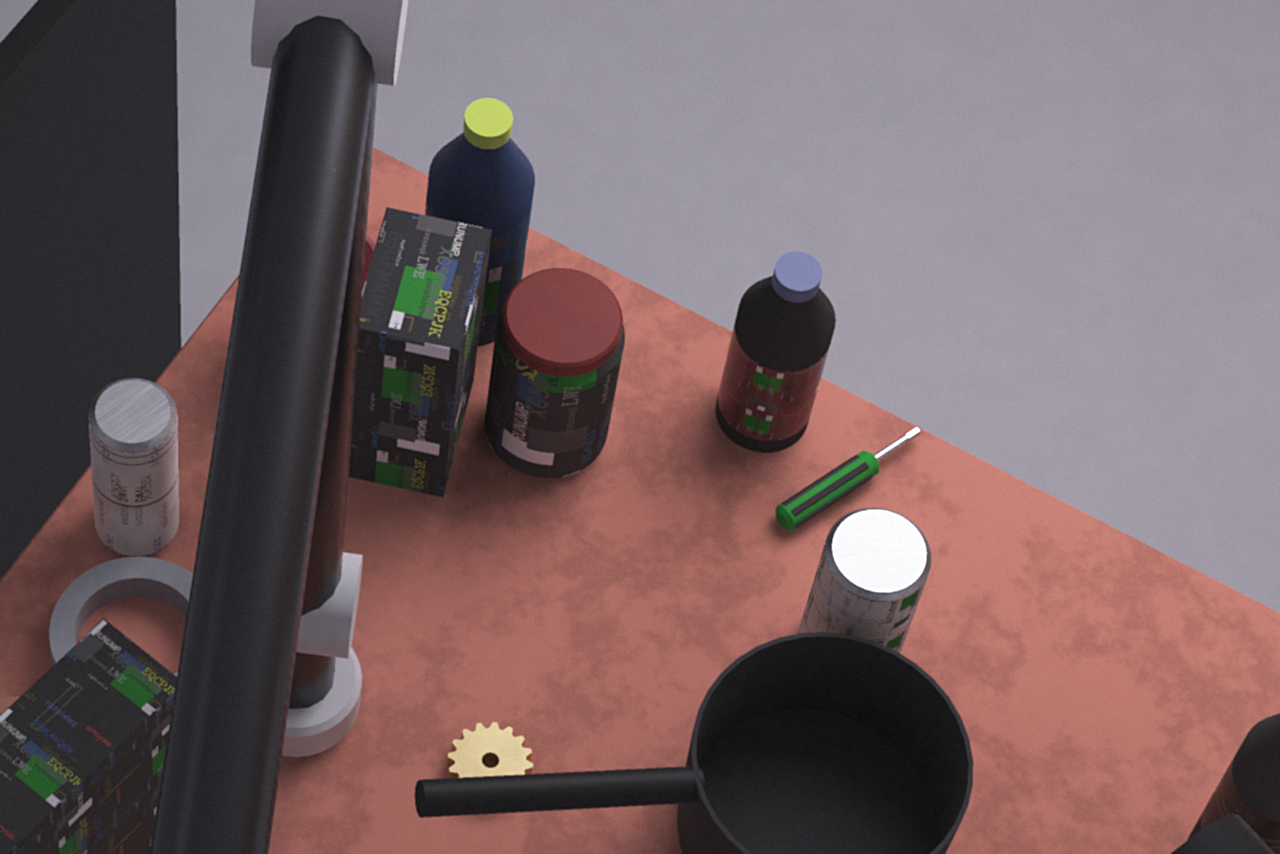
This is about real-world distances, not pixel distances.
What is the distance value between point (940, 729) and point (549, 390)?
0.321 meters

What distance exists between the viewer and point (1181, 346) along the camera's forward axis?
311.3cm

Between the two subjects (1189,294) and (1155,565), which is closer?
(1155,565)

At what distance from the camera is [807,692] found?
2.085m

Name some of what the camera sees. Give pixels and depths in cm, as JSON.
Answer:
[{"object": "jar", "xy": [554, 373], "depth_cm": 207.2}, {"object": "screwdriver", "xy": [835, 485], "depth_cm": 217.6}]

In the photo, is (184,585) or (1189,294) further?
(1189,294)

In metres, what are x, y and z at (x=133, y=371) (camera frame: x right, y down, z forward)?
(-0.396, -0.043, 2.602)

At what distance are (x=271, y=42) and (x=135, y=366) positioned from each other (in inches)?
43.40

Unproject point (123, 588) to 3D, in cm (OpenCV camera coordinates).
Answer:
(-32.3, 10.1, 208.7)

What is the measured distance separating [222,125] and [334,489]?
1346mm

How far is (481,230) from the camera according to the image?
2.065m

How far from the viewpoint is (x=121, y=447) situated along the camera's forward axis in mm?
2003

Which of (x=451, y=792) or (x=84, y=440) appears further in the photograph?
(x=84, y=440)

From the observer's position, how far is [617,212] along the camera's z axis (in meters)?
3.125

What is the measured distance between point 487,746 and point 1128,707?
0.415m

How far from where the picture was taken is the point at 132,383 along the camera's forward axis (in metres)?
2.025

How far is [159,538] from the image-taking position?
2100mm

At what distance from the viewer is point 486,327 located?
87.00 inches
